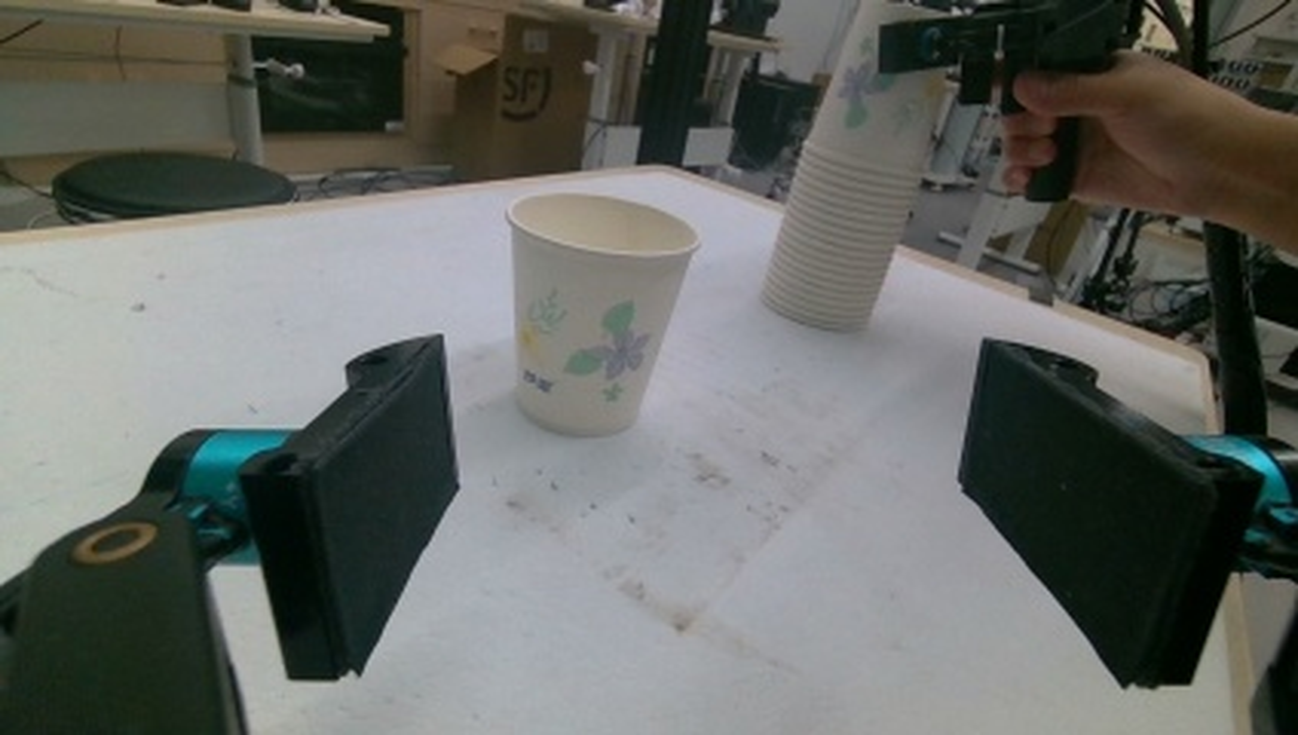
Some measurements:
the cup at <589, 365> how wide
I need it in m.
~0.057 m
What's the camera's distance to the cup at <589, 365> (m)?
~0.247 m
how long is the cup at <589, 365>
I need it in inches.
~3.9 in
